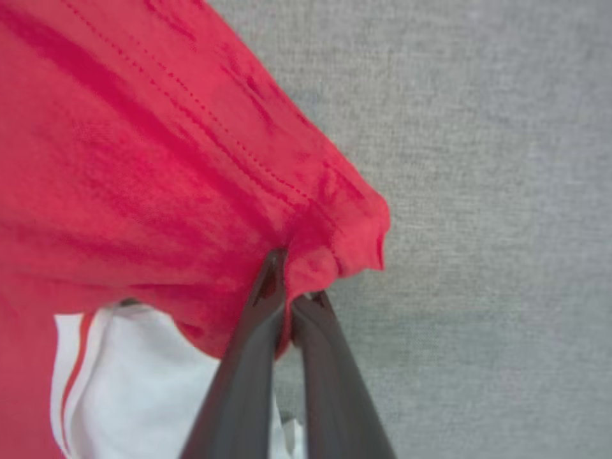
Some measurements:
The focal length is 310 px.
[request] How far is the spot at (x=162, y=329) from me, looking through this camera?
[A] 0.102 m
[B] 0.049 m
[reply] [A] 0.102 m
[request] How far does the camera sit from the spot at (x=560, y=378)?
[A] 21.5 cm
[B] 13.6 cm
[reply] [B] 13.6 cm
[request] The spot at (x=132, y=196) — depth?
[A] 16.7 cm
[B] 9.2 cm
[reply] [B] 9.2 cm
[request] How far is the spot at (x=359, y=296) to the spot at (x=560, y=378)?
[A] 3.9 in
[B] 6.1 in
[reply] [A] 3.9 in
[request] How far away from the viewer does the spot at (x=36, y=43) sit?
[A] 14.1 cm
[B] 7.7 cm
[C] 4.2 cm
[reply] [B] 7.7 cm
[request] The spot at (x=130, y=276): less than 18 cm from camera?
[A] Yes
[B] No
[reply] [A] Yes
